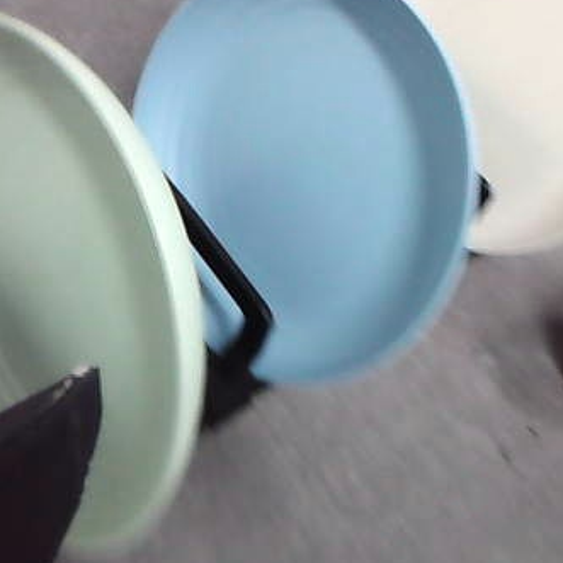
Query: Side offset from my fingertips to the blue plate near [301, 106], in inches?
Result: 1.2 in left
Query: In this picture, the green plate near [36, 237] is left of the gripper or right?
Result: Left
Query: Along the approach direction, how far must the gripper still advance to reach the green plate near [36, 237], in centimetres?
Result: Approx. 18.1 cm
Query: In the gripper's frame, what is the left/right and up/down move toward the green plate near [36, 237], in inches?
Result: 5.3 in left / 1.6 in down
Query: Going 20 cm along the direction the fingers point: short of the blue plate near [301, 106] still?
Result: Yes
